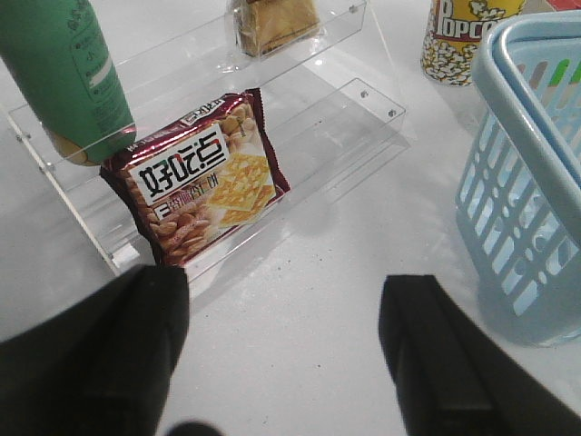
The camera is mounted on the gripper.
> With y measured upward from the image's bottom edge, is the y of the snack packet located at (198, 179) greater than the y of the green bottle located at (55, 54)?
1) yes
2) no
2) no
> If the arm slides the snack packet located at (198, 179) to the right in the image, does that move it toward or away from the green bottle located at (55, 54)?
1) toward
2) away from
2) away from
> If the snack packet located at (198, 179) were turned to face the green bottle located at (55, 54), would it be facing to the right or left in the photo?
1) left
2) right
1) left
